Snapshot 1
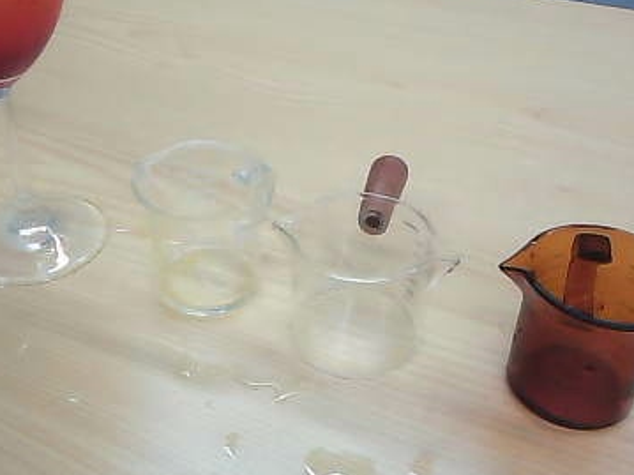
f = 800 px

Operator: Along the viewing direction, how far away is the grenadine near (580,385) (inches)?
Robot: About 12.2 in.
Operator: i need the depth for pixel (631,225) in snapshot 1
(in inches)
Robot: Approximately 17.1 in.
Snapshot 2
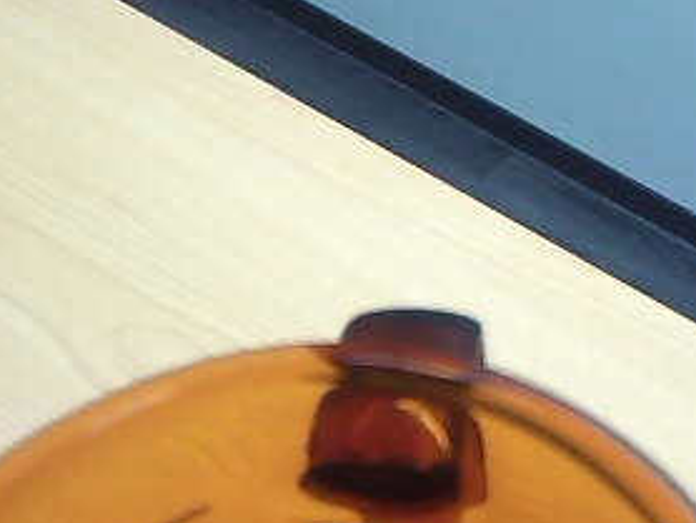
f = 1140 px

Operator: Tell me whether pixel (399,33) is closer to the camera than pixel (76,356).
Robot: no
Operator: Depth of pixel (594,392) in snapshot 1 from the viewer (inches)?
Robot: 12.3 in.
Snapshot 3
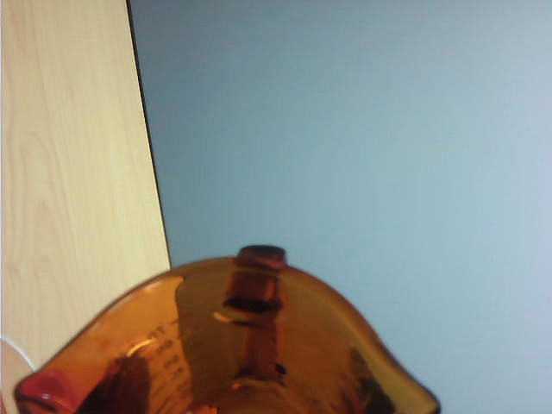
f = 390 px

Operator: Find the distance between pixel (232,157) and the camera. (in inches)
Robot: About 20.9 in from the camera.
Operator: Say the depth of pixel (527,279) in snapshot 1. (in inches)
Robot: Somewhere near 11.9 in.
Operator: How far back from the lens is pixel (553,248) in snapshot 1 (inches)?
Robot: I'd say 12.8 in.
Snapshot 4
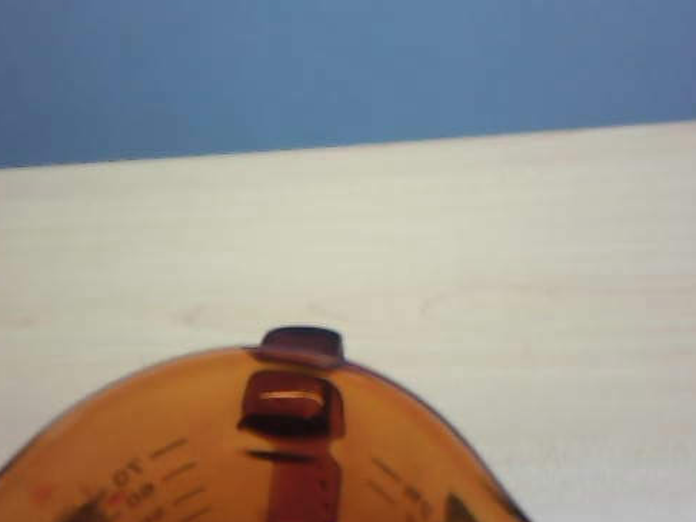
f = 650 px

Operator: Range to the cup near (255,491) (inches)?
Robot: I'd say 3.9 in.
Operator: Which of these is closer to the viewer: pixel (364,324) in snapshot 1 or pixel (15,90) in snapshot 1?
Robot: Pixel (364,324) in snapshot 1 is nearer.
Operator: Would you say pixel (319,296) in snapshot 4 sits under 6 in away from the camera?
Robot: no
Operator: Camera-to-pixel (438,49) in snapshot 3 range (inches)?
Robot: Around 18.3 in.
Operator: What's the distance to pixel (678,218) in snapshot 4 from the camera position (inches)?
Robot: It's about 15.5 in away.
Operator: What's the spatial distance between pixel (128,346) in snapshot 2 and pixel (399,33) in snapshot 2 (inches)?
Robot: 61.5 in or so.
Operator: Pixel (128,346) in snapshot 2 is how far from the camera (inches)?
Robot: 19.0 in from the camera.
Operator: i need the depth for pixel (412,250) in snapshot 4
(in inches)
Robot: Approximately 15.3 in.
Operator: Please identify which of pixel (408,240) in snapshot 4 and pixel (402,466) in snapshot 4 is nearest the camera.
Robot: Pixel (402,466) in snapshot 4, it seems.
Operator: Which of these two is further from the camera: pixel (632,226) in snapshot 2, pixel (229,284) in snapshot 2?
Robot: It's pixel (632,226) in snapshot 2.
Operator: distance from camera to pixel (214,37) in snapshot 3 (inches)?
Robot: The camera is 21.2 in from pixel (214,37) in snapshot 3.
